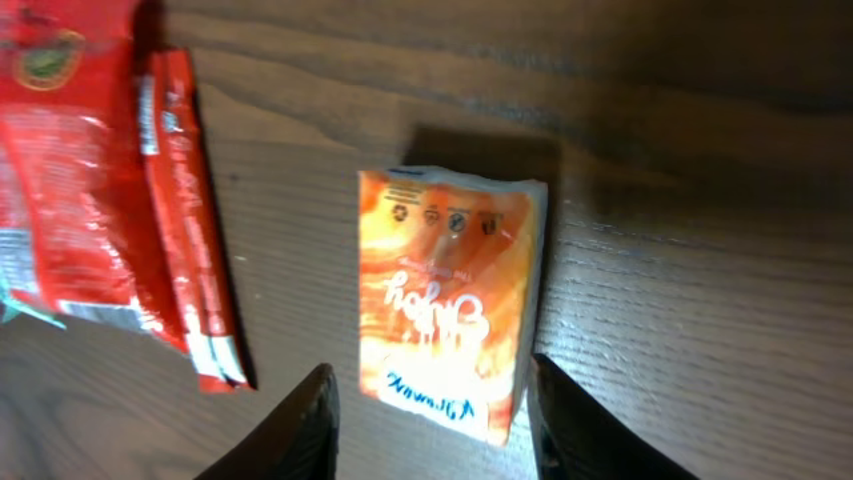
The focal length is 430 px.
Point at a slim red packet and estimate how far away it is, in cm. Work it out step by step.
Pixel: (176, 167)
Edge pixels: (156, 54), (217, 391)
Span in pixels = √((217 − 156)² + (391 − 54)²) = 342 px
Physical span ≈ 15.4 cm
Depth = focal length × physical span / span in pixels = 430 × 15.4 / 342 = 19.4 cm
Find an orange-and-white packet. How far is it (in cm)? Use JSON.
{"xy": [451, 226], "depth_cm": 11.1}
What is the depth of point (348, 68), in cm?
14.4
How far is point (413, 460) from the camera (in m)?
0.18
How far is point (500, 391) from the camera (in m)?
0.12
